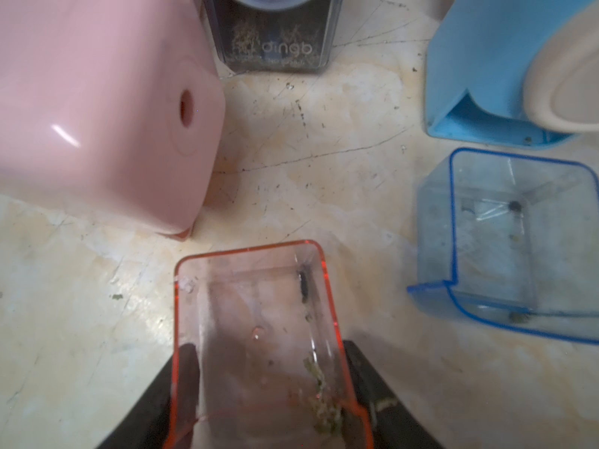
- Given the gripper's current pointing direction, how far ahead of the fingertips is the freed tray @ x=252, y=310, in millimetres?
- 18 millimetres
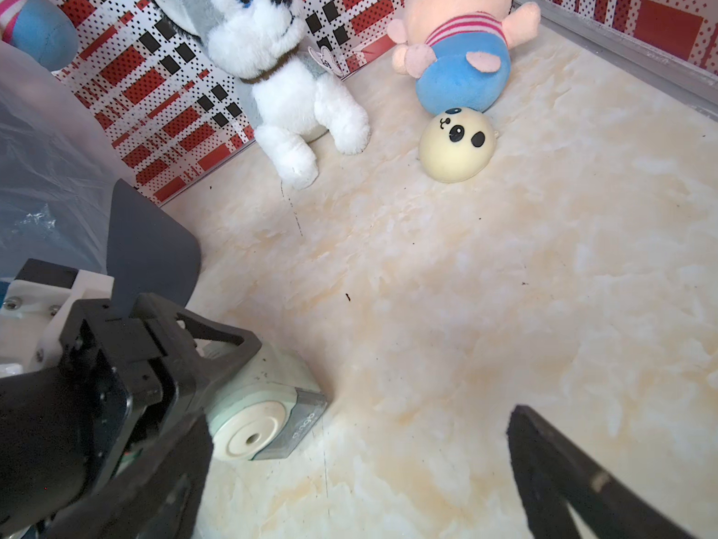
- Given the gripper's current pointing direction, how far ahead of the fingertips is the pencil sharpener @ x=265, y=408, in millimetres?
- 71 millimetres
